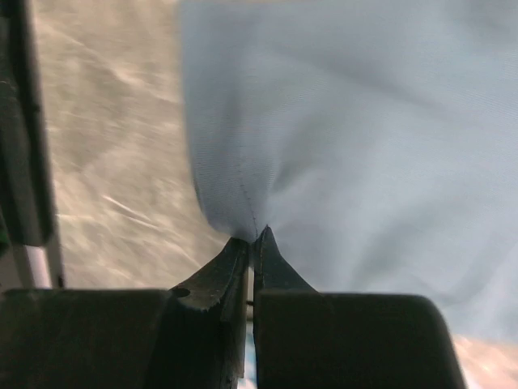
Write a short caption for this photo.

A dark two-fingered gripper meets the edge of a pale fabric on a mottled surface.

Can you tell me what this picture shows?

It shows a close, slightly blurry view of two black gripper fingers at the edge of a light blue-grey cloth, with a mottled beige-grey surface beneath and a dark object along the left side.

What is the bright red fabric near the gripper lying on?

The fabric is actually a pale blue-grey, and it lies on a mottled beige-grey surface.

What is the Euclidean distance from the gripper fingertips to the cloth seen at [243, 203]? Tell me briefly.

That's about 0.7 in.

